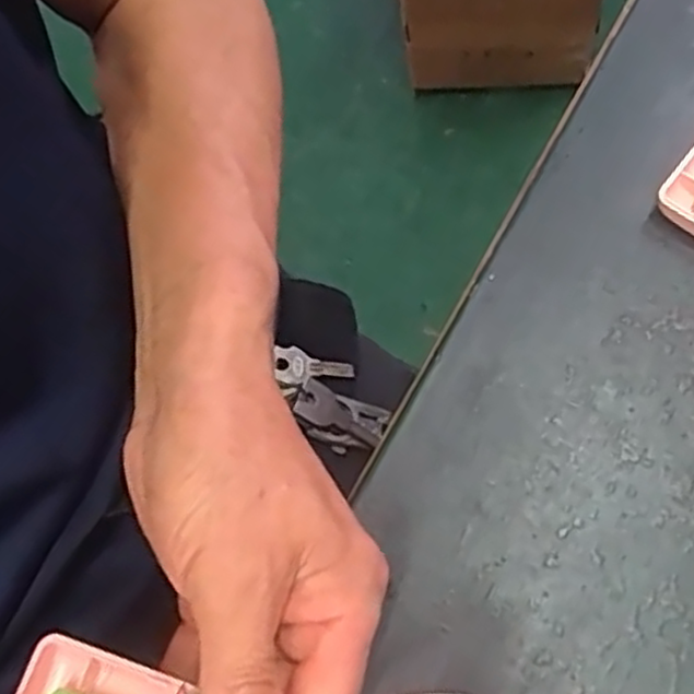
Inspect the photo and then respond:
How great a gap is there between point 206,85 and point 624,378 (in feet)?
0.694

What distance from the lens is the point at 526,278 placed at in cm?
33.4

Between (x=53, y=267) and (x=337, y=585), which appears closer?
(x=337, y=585)

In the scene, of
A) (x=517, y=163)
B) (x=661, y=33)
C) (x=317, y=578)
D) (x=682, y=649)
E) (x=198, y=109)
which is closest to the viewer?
(x=317, y=578)

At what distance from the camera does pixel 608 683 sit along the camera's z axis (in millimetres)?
282

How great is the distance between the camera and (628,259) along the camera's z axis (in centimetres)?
33.0

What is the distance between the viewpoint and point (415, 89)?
3.965 feet

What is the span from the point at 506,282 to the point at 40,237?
0.601ft

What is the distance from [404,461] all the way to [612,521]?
82 mm

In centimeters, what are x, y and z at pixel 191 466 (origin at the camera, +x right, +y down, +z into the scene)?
(-4.5, 3.5, 24.5)

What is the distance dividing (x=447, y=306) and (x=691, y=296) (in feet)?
2.472

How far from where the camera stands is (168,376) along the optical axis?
0.876ft

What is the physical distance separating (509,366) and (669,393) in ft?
0.210

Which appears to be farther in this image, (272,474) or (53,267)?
(53,267)

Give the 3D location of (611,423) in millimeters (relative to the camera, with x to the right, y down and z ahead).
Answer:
(105, 30, 311)

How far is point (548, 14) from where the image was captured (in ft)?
3.362

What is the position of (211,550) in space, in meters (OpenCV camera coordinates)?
(-0.038, 0.058, 0.238)

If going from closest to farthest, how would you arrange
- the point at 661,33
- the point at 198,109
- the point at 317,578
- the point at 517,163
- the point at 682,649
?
the point at 317,578 → the point at 682,649 → the point at 198,109 → the point at 661,33 → the point at 517,163

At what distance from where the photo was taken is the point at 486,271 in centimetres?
33.4

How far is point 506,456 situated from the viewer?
1.025 feet

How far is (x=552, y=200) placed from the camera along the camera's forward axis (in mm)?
342

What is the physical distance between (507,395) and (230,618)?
141mm

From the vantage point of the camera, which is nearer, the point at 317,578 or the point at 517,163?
the point at 317,578
